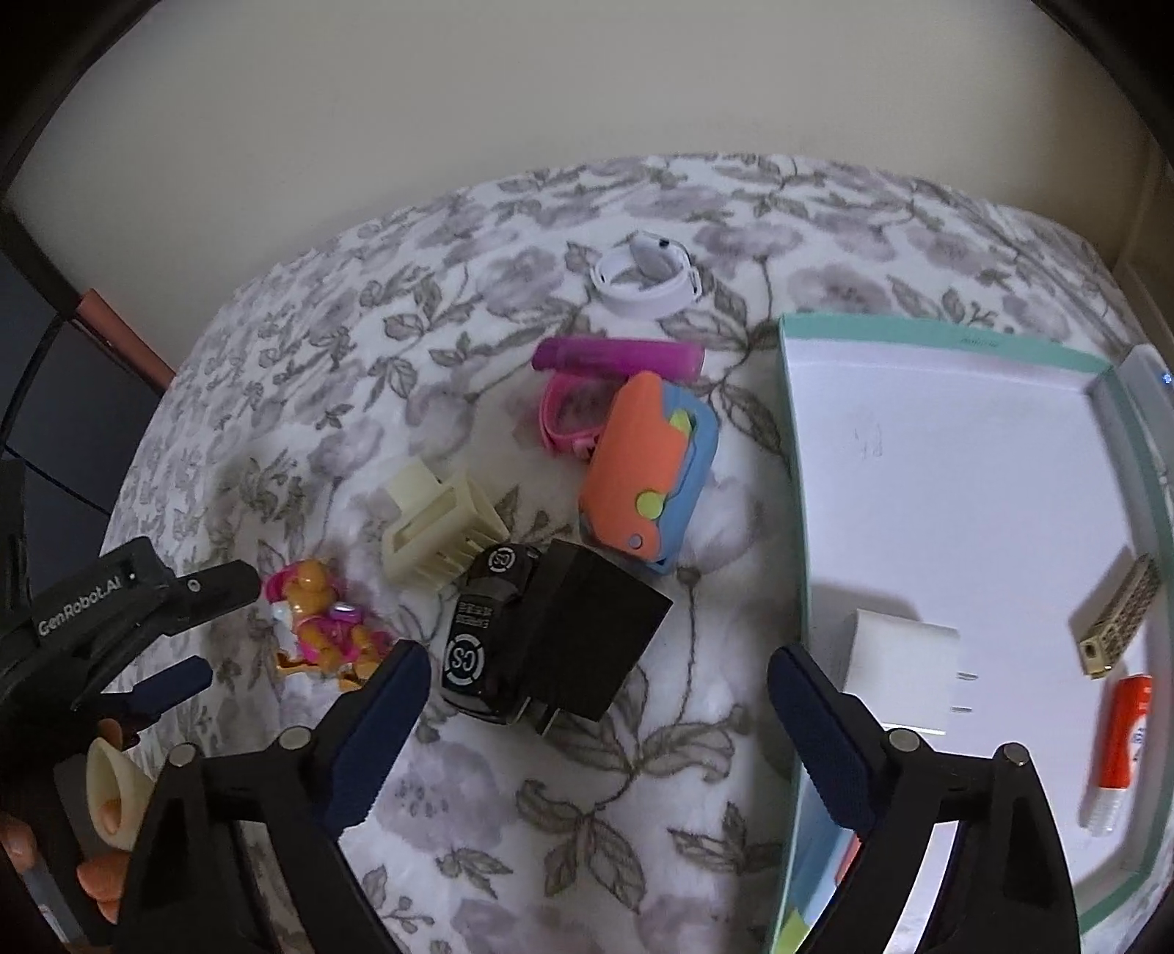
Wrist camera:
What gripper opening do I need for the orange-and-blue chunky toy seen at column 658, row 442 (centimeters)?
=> 4.4
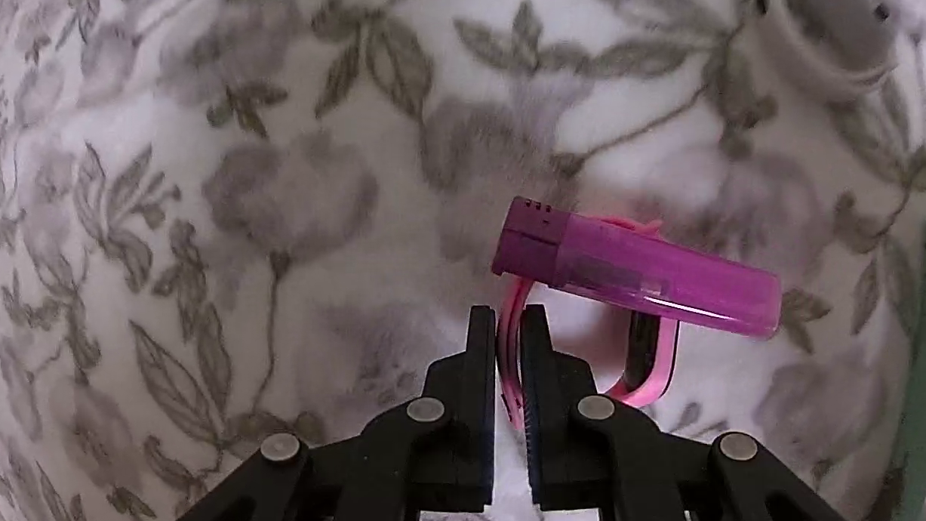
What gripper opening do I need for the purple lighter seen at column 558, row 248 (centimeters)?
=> 1.9
